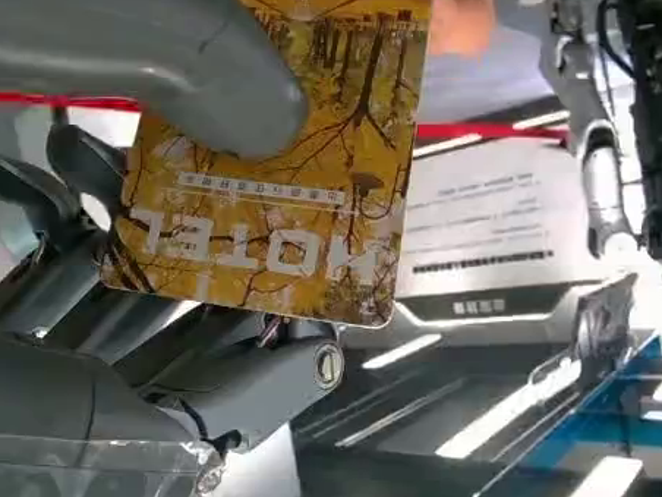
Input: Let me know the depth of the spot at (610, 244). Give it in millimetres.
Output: 1709
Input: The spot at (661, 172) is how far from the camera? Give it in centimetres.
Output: 172.8
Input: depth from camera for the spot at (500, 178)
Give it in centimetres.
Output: 752.2
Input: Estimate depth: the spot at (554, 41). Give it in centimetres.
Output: 179.3
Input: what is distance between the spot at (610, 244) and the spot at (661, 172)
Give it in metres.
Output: 0.241
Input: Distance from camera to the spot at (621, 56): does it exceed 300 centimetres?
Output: no
